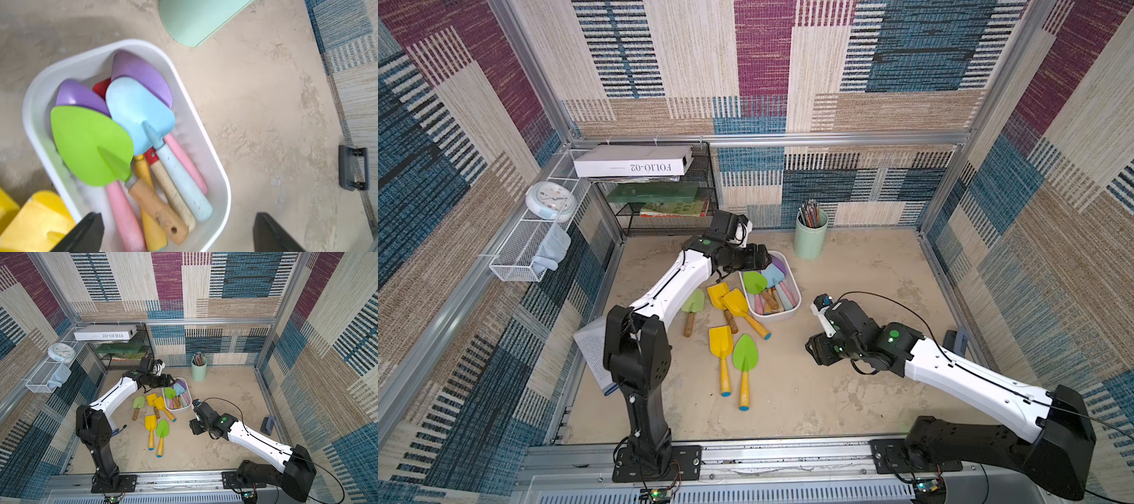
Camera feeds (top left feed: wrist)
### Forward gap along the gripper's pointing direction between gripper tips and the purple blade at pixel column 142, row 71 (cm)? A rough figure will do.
16 cm

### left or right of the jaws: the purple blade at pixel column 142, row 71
Left

